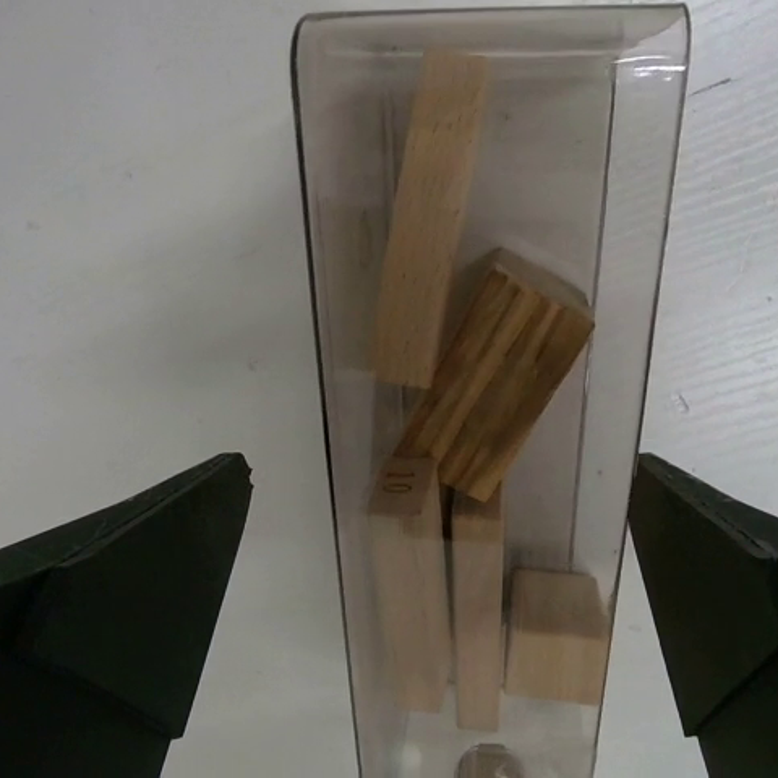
length of the narrow wood block at (428, 211): 0.075 m
the narrow wood block at (428, 211) measured width: 0.016 m
